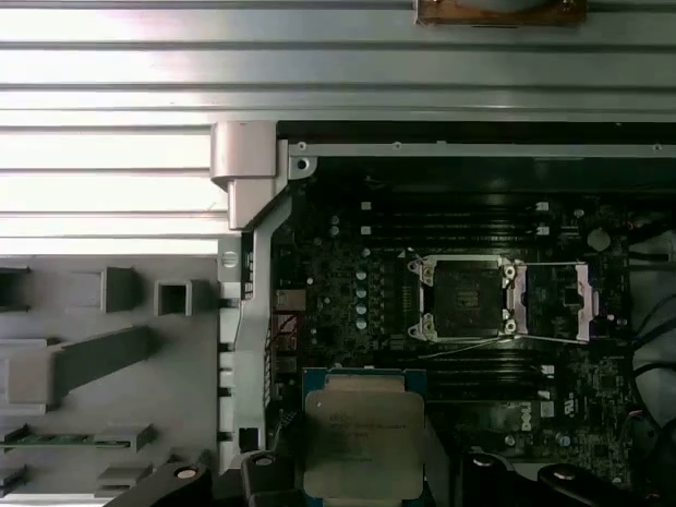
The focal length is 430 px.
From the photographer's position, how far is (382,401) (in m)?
0.151

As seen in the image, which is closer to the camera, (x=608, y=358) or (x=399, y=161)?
(x=399, y=161)

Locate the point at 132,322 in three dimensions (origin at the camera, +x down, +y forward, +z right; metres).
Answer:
(0.061, 0.384, -0.183)

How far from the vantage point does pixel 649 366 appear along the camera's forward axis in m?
0.374

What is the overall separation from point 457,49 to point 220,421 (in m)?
0.404

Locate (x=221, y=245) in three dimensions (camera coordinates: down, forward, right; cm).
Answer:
(-0.4, 23.8, -6.4)

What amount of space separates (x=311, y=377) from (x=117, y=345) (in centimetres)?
24.2

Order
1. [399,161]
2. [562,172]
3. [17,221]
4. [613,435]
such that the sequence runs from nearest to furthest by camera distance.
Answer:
[399,161]
[562,172]
[613,435]
[17,221]

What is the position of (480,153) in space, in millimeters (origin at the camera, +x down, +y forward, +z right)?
(-52, 226, 74)

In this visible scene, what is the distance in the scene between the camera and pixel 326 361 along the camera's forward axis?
36.6 centimetres

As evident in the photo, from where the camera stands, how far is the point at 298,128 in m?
0.225

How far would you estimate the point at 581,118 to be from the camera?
0.400m

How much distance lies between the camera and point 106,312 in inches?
13.65

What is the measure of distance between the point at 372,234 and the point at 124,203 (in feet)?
0.749

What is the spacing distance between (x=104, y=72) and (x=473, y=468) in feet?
1.468

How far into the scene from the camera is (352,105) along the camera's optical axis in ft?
1.316

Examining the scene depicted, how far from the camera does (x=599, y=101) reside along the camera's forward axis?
401mm

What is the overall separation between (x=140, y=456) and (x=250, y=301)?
24.3 cm

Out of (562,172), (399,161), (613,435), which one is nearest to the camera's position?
(399,161)

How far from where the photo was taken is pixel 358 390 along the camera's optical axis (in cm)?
15.2

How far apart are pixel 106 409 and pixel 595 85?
21.11 inches

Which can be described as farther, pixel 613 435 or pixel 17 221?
pixel 17 221

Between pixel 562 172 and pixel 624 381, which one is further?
pixel 624 381
